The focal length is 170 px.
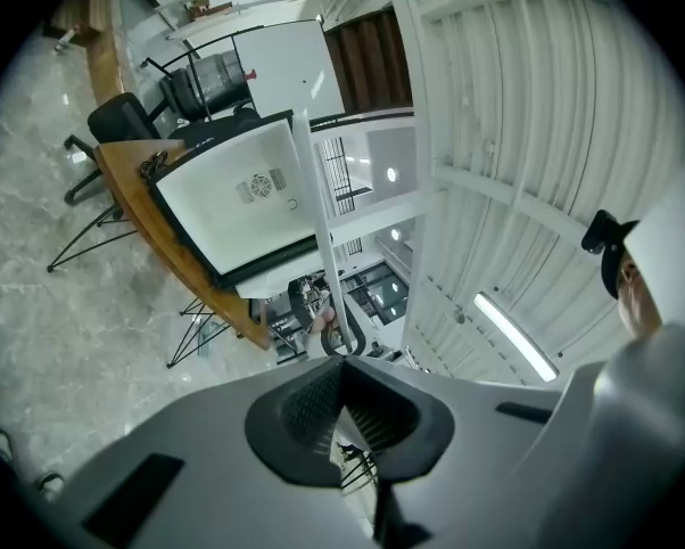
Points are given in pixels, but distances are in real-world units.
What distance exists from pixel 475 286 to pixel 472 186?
125.0 centimetres

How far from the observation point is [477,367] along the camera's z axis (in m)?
2.184

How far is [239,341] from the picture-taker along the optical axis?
5.234 feet

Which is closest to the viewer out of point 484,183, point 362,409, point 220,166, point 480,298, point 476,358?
point 362,409

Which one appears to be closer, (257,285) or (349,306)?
(349,306)

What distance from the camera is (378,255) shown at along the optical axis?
4.481 metres

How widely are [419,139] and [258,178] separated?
171.1 cm

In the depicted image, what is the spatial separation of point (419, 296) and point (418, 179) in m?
2.131

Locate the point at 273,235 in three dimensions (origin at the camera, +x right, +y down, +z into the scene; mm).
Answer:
(-278, -159, 658)

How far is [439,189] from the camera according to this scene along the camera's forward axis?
5.610 feet

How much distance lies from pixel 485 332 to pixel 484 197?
5.788 feet

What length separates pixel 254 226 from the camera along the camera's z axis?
682 mm

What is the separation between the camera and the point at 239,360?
1445mm

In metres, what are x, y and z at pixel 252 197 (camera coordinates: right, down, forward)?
(-0.362, -0.308, 0.608)

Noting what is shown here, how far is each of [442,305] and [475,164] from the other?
2121mm

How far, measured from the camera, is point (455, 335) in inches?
100.82

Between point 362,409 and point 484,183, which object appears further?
point 484,183

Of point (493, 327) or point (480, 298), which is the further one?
point (493, 327)

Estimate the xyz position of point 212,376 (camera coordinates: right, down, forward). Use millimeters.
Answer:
(-993, 778, 1009)

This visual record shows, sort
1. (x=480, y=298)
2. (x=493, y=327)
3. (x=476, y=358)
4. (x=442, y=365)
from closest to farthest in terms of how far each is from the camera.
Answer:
(x=480, y=298) < (x=493, y=327) < (x=476, y=358) < (x=442, y=365)

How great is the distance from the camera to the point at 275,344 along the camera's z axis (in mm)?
2281

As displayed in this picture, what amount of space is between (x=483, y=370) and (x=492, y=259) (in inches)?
75.82

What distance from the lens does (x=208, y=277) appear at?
0.533 meters
